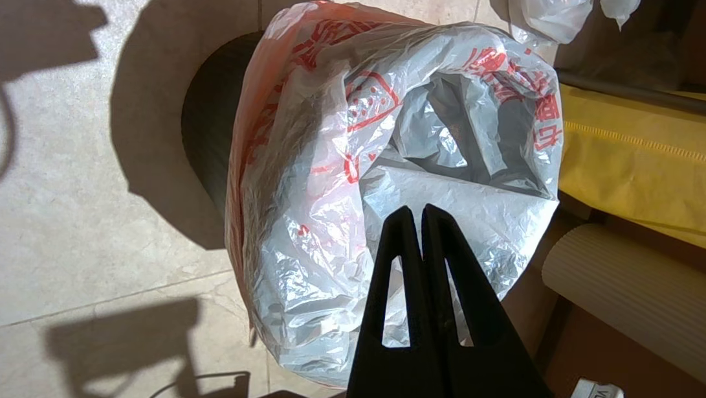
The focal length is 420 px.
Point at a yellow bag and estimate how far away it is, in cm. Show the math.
Position in the image: (686, 172)
Edge pixels: (657, 230), (683, 112)
Size in the image = sqrt((683 - 657)^2 + (230 - 112)^2) = 121 px
True size: about 16.0 cm
Distance from the camera = focal length * true size / size in the image = 420 * 16.0 / 121 = 55.5 cm
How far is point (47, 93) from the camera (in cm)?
34.4
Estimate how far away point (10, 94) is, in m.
0.331
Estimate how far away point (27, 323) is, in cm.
41.9
